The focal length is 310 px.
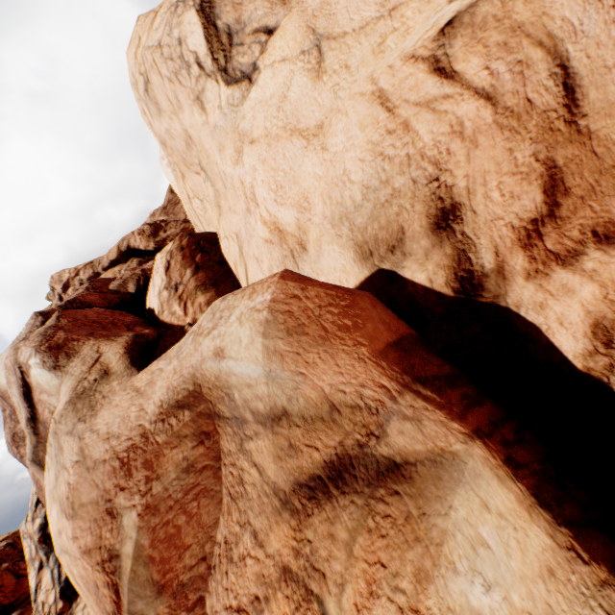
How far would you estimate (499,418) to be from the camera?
3186mm

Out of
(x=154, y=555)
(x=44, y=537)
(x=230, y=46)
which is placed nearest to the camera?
(x=154, y=555)

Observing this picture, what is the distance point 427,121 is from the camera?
12.6 feet

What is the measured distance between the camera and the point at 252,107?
258 inches

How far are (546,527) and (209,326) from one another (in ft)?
13.3

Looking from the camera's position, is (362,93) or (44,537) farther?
(44,537)

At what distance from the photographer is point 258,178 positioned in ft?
19.7

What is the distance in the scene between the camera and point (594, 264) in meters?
3.07

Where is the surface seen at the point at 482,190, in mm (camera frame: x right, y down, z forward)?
(1992, -1326, 3492)

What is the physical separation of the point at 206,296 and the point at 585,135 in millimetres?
7479

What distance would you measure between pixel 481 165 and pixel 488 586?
13.8 feet

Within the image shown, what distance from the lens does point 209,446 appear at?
4266 mm

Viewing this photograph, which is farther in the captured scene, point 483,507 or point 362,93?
point 362,93

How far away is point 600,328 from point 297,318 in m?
3.17

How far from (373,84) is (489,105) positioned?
5.25 feet

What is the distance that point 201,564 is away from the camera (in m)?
4.02

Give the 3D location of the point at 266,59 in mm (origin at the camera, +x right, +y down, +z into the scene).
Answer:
(-855, -5200, 6438)

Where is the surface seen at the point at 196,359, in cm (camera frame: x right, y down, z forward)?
(-147, 70, 408)

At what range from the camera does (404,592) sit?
9.96ft

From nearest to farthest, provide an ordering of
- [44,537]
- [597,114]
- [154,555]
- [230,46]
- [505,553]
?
[505,553], [597,114], [154,555], [230,46], [44,537]

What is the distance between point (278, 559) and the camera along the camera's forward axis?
3.63 metres

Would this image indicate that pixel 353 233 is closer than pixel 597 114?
No

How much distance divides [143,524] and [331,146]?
6198 millimetres
